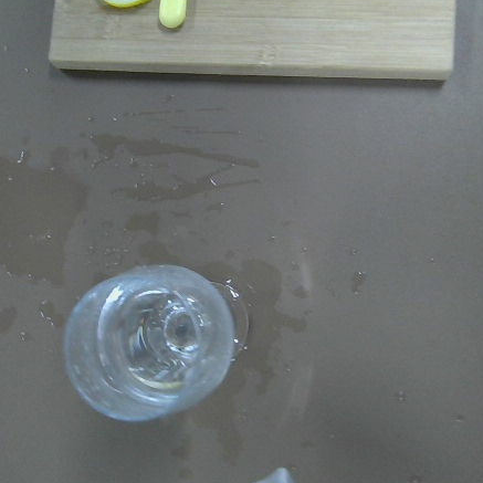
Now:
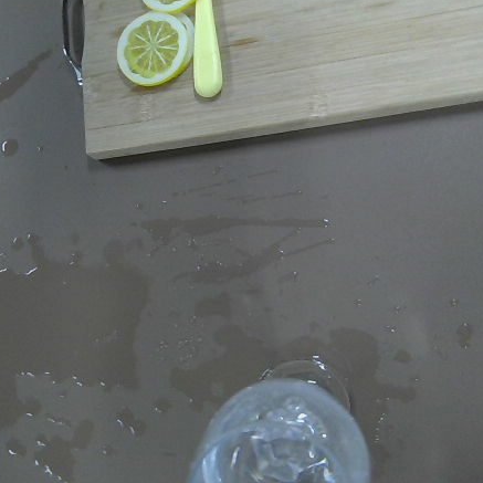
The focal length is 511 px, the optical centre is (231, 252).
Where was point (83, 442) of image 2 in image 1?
[4, 326]
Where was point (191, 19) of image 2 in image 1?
out of view
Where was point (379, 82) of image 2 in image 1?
[325, 44]
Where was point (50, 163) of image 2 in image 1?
[13, 64]
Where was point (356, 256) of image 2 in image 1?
[277, 198]
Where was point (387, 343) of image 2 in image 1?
[289, 277]
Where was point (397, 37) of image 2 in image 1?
[349, 5]
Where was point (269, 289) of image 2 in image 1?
[195, 214]
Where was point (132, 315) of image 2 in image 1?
[67, 218]
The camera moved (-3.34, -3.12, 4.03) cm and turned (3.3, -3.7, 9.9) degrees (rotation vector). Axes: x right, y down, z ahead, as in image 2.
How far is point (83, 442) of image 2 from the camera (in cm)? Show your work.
Same point in image 1: (4, 326)
Lens distortion: small
With the camera's turn undone = (4, 326) rotated by (-3.3, 3.7, -9.9) degrees = (58, 389)
Disparity in y = 389 - 442 = -53 px
Pixels from centre = 389 - 252 = 137 px
Depth = (focal length · move down - pixels from centre · move ahead) / disparity = (511 · (-3.12) - 137 · 4.03) / (-53) = (-1594.32 - 552.11) / (-53) = -2146.43 / (-53) = 40.5 cm
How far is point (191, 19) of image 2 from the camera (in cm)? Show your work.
Same point in image 1: out of view, so can't triangulate
Depth ≈ 39.8 cm
